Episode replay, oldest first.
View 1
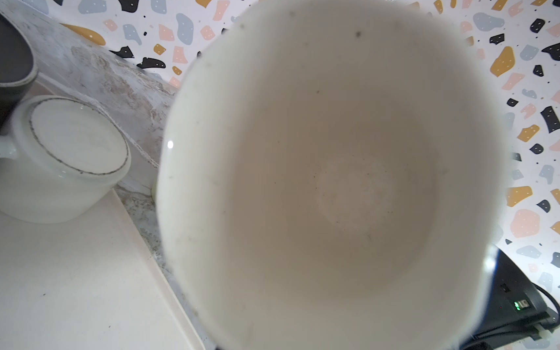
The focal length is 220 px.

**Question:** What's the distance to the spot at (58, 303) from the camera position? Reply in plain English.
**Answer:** I'd say 0.174 m.

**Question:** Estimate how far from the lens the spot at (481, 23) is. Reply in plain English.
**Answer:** Approximately 0.571 m.

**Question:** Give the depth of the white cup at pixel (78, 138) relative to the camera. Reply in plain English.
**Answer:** Looks like 0.174 m.

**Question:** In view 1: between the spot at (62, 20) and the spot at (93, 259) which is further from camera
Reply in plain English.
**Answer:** the spot at (62, 20)

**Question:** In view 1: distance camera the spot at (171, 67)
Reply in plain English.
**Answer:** That's 0.496 m.

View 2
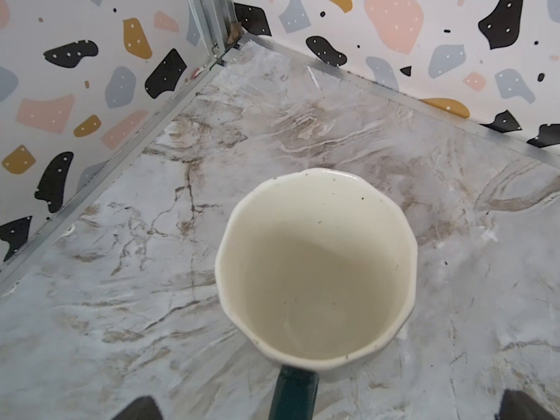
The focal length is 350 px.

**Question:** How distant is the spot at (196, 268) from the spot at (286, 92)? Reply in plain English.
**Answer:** Looks like 0.184 m.

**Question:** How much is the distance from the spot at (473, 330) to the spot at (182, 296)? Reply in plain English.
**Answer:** They're about 0.205 m apart.

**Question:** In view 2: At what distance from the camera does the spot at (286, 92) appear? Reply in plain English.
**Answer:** 0.353 m from the camera.

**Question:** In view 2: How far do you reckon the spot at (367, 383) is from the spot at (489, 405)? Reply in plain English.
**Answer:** Just about 0.077 m.

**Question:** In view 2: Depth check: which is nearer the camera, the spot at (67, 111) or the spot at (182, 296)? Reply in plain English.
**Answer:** The spot at (182, 296), by the look of it.

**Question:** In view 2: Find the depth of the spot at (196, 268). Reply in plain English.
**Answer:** Around 0.270 m.

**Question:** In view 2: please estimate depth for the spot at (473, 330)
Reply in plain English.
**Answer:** 0.222 m, roughly.

